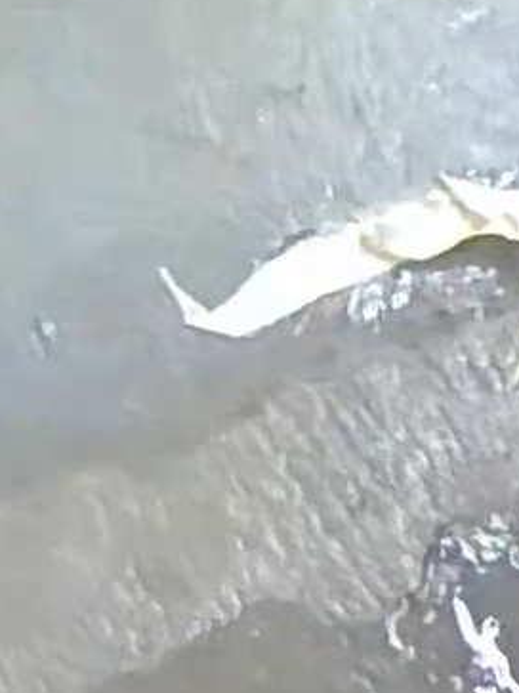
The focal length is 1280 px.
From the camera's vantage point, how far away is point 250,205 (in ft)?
2.653

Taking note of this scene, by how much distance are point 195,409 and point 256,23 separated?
283 millimetres

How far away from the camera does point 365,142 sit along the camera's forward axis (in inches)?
32.58

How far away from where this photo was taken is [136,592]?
0.732m

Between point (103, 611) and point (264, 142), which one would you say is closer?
point (103, 611)

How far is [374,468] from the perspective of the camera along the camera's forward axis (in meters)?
0.731

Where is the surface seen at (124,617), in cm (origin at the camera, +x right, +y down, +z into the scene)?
(-7.4, 15.1, 72.9)

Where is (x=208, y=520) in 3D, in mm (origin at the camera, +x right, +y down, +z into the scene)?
(-28, 99, 739)

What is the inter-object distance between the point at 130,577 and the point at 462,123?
35.6 centimetres

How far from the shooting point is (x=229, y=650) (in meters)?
0.711

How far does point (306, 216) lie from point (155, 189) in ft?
0.323

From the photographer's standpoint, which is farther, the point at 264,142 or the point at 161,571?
the point at 264,142

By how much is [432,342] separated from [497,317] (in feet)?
0.140

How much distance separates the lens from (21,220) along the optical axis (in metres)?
0.839

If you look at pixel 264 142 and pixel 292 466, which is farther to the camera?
pixel 264 142

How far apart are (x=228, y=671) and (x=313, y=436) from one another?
0.140 metres

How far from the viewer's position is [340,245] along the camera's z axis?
0.790 m

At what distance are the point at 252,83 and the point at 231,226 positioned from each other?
4.60 inches

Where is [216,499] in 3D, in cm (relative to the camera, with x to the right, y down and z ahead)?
(-2.4, 8.7, 74.2)

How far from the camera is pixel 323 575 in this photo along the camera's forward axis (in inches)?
28.01

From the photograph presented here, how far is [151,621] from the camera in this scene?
0.726 metres
